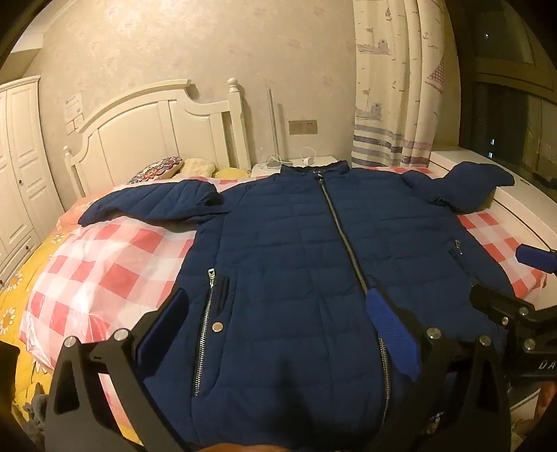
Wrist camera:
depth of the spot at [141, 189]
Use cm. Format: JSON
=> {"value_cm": 48.5}
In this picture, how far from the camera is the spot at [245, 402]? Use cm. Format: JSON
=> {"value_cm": 14.5}
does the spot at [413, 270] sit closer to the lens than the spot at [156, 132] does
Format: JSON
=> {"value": true}
